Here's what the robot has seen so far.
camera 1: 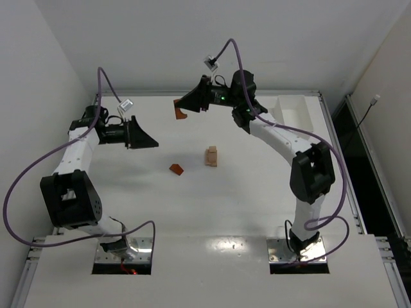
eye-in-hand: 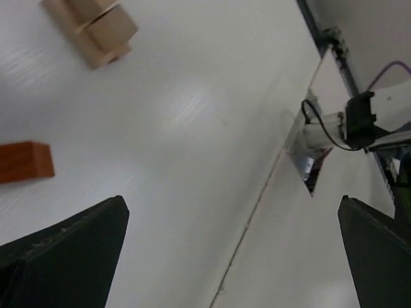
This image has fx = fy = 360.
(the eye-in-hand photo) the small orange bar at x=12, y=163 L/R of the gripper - left
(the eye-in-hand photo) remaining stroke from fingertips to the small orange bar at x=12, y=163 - 3.8 inches
